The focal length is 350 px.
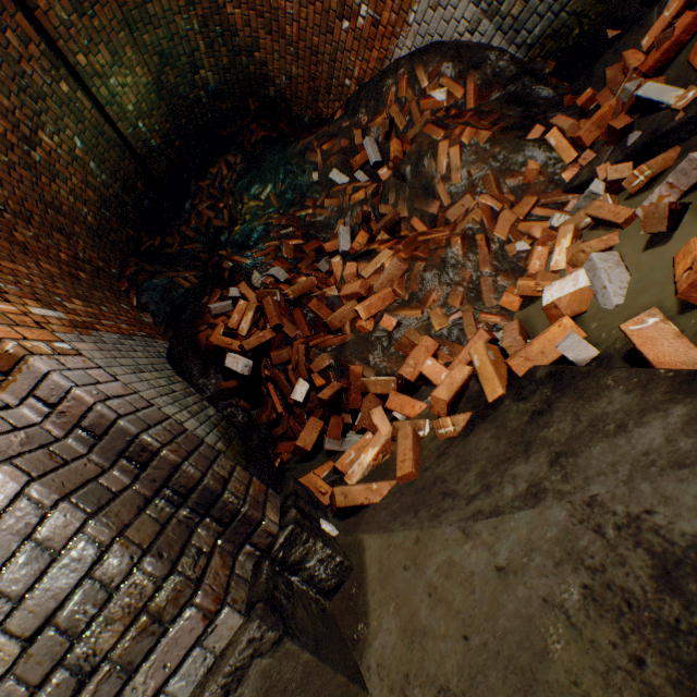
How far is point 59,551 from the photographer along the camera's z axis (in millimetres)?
976

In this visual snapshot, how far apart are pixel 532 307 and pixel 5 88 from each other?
5.03 metres

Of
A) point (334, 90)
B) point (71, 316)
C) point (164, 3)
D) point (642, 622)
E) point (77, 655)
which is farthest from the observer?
point (334, 90)

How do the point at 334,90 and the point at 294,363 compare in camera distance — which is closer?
the point at 294,363

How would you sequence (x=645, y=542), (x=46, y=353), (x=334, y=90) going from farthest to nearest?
1. (x=334, y=90)
2. (x=46, y=353)
3. (x=645, y=542)

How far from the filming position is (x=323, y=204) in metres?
4.44

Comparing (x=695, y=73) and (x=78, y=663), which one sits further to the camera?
(x=695, y=73)

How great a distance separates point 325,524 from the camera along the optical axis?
4.68ft

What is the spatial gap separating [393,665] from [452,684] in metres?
0.21

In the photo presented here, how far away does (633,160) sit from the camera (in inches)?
86.1

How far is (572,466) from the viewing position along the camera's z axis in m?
1.00

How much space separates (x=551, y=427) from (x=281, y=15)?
19.2ft

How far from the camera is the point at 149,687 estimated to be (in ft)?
3.30

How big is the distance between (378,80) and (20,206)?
404 cm

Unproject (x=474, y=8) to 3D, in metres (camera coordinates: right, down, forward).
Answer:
(1.22, -3.30, 3.38)

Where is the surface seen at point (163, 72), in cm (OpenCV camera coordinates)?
(-260, -388, 490)

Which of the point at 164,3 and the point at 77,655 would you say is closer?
the point at 77,655

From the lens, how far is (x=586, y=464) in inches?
38.1

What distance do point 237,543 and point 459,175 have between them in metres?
3.19

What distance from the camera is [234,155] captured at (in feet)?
20.0

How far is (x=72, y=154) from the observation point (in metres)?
4.32

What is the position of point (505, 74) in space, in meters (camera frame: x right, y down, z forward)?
(1.58, -2.74, 3.49)

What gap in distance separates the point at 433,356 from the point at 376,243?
1344 millimetres
